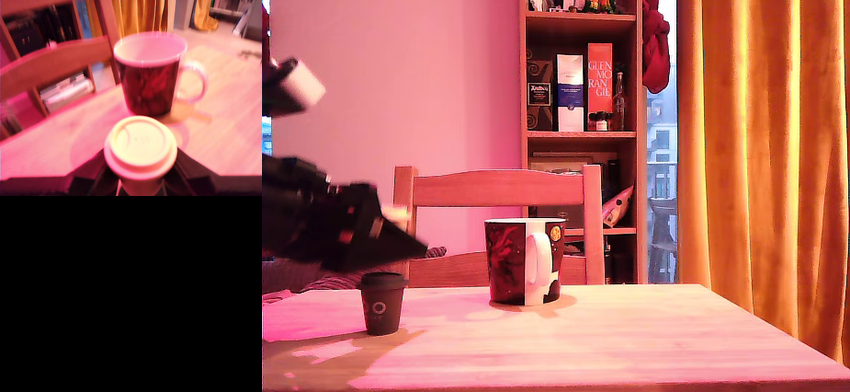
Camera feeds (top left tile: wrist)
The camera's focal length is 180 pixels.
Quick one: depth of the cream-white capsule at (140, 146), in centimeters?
About 9.0 cm

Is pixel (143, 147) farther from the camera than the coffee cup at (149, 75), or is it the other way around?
The coffee cup at (149, 75)

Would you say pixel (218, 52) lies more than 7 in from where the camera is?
Yes

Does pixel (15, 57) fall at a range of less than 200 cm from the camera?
Yes

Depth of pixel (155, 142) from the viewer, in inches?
About 3.6 in

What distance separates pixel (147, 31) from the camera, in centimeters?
About 184.0 cm

